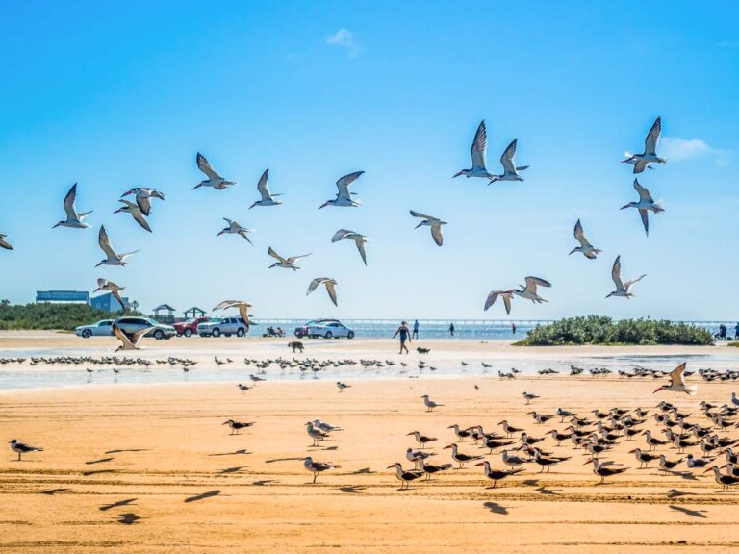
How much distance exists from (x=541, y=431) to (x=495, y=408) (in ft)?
12.6

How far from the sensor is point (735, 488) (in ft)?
37.9

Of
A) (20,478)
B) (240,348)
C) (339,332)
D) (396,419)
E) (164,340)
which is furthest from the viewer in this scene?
(339,332)

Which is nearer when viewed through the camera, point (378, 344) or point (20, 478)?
point (20, 478)

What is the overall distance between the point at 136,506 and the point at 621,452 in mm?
7889

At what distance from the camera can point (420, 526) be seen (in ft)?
31.5

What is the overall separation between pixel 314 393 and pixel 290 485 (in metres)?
11.6

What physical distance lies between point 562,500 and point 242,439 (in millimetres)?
6504

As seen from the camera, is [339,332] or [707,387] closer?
[707,387]

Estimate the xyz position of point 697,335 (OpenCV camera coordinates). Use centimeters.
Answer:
(2317, 412, 6097)

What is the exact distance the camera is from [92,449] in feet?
46.3

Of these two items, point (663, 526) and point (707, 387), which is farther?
point (707, 387)

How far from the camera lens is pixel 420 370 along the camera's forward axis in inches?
1299

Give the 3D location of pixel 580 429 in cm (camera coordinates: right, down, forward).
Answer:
(395, 285, 1620)

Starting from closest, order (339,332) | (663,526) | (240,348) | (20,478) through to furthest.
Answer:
(663,526) < (20,478) < (240,348) < (339,332)

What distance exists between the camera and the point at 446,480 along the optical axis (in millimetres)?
12206

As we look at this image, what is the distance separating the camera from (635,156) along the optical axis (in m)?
20.2

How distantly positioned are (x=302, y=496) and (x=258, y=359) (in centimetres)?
2955

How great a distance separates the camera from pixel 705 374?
29.2 metres

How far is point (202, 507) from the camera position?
1039 centimetres

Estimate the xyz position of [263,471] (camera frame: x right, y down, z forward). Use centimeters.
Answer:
(-153, 281, 1262)

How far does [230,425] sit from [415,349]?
117ft

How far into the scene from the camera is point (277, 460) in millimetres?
13535
